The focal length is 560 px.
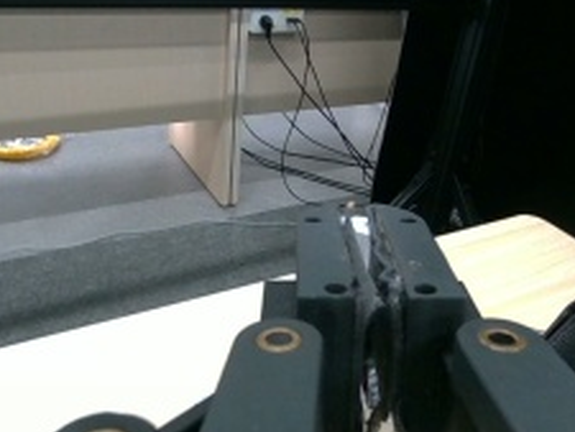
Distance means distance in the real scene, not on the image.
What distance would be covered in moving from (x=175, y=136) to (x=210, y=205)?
0.403m

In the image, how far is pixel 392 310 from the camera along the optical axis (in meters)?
0.082

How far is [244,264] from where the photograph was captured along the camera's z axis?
1.657 metres

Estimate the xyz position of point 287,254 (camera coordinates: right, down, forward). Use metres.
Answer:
(0.002, 0.118, 1.714)

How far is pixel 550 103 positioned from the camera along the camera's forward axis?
1214 millimetres

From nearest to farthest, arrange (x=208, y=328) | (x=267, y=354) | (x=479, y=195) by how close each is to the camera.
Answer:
1. (x=267, y=354)
2. (x=208, y=328)
3. (x=479, y=195)

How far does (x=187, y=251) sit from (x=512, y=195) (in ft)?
3.052

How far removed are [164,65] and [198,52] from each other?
97 mm

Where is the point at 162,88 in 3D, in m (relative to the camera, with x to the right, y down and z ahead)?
(-0.342, -0.351, 1.536)

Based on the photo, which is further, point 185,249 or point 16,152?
point 16,152

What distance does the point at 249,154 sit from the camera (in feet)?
6.922

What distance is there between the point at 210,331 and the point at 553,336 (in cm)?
28.6

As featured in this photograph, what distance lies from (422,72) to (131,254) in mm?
968

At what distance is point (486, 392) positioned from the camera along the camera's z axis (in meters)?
0.062

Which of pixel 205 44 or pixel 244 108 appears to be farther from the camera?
pixel 244 108

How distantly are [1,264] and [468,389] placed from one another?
1.698m

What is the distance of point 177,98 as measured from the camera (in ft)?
5.144

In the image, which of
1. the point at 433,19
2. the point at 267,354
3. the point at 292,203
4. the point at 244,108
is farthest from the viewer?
the point at 292,203

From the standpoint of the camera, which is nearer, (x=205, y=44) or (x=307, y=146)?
(x=205, y=44)

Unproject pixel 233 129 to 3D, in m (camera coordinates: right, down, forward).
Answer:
(-0.162, -0.265, 1.702)

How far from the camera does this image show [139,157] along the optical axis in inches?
84.70

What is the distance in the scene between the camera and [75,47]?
1394 millimetres

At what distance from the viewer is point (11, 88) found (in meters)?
1.386
